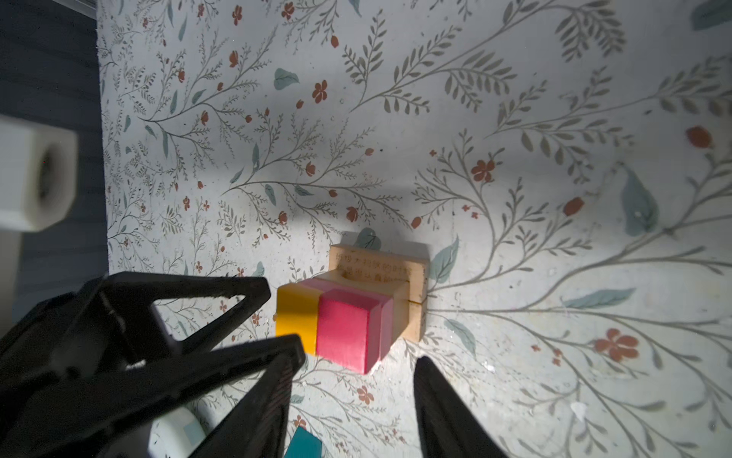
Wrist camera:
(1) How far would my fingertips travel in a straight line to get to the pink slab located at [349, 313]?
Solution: 31 millimetres
